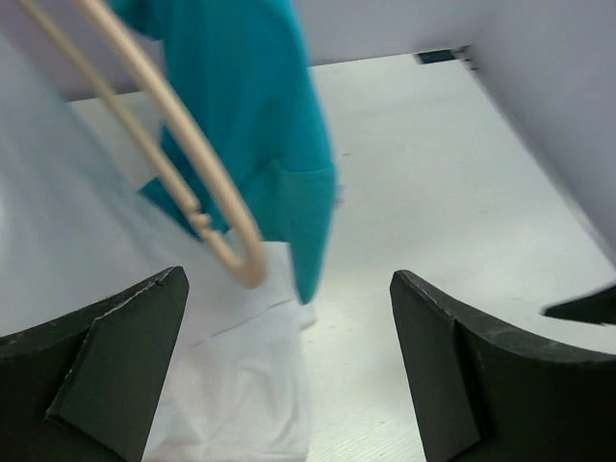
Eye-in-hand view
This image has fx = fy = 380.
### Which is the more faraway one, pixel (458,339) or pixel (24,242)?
That's pixel (24,242).

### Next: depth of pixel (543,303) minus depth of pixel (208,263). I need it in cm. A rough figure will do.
by 9 centimetres

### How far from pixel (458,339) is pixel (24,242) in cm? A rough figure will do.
Close to 58 centimetres.

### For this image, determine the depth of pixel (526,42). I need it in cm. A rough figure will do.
78 centimetres, roughly.

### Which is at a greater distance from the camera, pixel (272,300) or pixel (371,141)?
Looks like pixel (371,141).

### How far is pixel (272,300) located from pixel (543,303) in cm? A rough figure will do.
roughly 46 centimetres

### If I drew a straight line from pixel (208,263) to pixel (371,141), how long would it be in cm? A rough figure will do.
Best guess: 38 centimetres.

